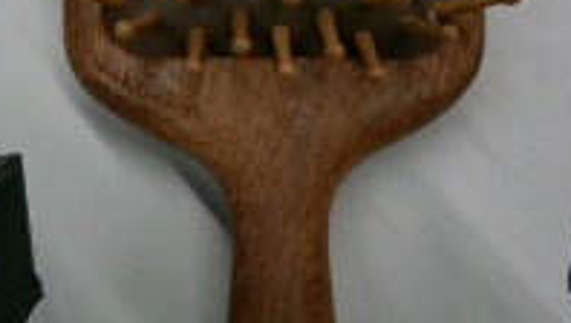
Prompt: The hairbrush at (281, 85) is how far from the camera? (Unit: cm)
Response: 11.5cm

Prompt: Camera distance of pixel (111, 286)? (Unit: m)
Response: 0.119m

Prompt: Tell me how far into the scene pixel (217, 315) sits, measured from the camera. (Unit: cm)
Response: 12.1cm

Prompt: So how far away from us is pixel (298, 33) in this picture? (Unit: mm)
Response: 115mm

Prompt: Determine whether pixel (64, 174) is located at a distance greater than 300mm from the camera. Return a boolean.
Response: false

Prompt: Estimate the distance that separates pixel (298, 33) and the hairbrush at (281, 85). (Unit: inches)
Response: 0.4in

